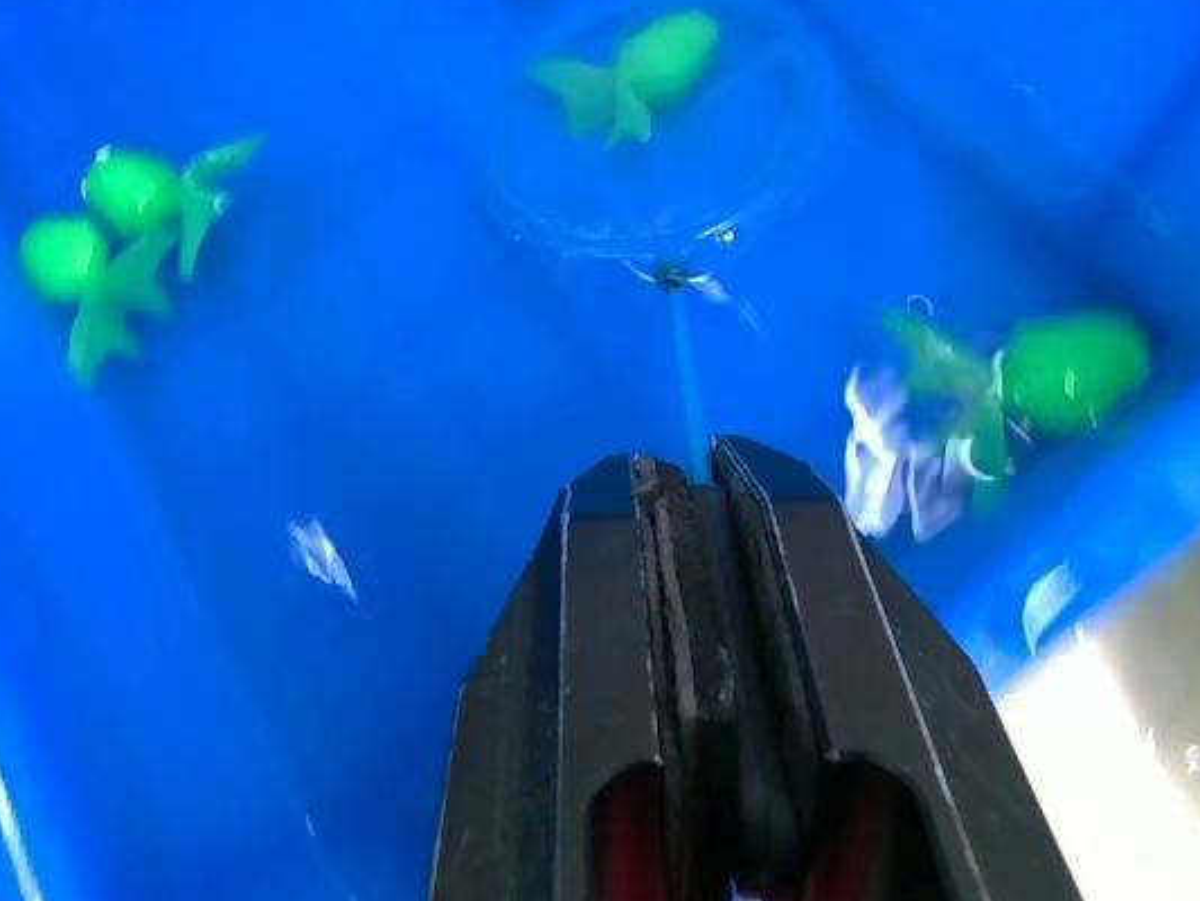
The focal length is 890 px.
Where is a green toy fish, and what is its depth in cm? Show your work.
Location: (663, 59)
Edge pixels: (567, 111), (711, 58)
Apparent size = √((711 − 567)² + (111 − 58)²) = 153 px
Real size ≈ 3.2 cm
Distance = focal length × real size ÷ apparent size = 890 × 3.2 ÷ 153 = 18.6 cm
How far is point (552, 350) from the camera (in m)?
0.17
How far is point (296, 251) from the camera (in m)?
0.19
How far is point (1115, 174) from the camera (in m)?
0.15
